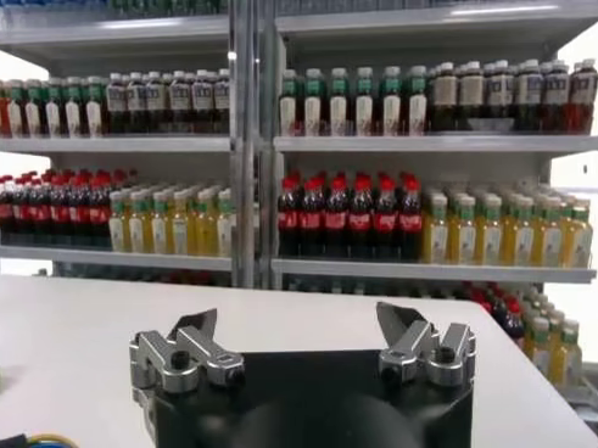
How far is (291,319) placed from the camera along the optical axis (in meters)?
0.605

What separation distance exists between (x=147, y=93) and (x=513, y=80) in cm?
104.7

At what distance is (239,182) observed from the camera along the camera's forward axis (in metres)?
1.110

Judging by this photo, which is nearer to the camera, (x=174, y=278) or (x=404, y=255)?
(x=404, y=255)

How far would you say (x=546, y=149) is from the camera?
3.544 ft

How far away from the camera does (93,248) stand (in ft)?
4.235

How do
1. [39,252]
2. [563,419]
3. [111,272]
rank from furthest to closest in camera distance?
[111,272], [39,252], [563,419]

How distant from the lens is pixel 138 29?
1.221 meters

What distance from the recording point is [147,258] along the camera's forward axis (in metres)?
1.246

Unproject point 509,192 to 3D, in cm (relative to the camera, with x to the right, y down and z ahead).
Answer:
(61.2, -9.0, 118.6)

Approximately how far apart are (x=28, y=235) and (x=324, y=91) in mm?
1083

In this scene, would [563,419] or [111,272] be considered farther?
[111,272]

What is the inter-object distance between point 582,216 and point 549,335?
1.118ft

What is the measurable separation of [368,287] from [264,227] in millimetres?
410

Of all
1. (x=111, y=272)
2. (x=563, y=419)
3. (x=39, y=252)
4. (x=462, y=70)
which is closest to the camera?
(x=563, y=419)

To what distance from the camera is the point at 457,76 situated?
112.6cm

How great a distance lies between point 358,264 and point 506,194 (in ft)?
1.554

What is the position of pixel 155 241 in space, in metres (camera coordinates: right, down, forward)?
(-0.454, 0.056, 1.259)

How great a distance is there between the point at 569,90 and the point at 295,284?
3.106 ft

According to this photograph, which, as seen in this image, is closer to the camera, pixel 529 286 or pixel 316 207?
pixel 316 207

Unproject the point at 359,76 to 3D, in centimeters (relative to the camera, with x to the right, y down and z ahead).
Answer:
(17.1, -41.8, 115.1)

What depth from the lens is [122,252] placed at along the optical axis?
4.197 feet

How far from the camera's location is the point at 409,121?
1.139 metres
